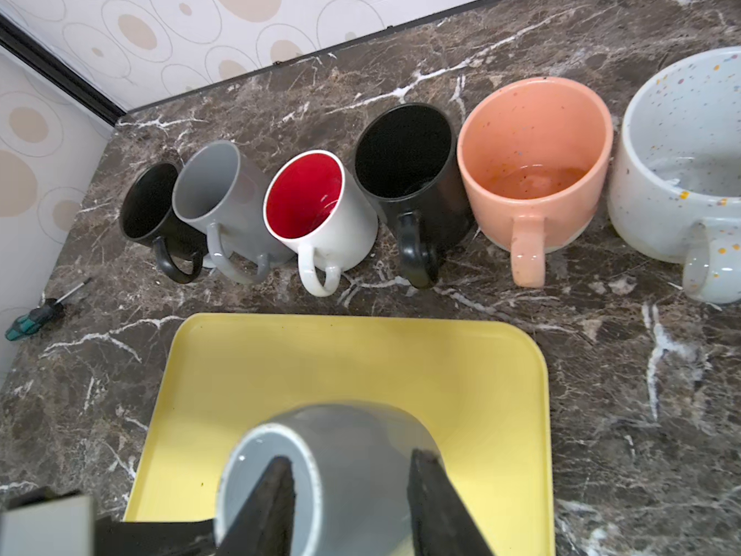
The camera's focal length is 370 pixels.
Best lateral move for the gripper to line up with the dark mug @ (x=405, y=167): right.
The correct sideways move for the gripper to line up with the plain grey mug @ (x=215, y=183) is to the left.
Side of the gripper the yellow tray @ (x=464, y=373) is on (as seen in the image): right
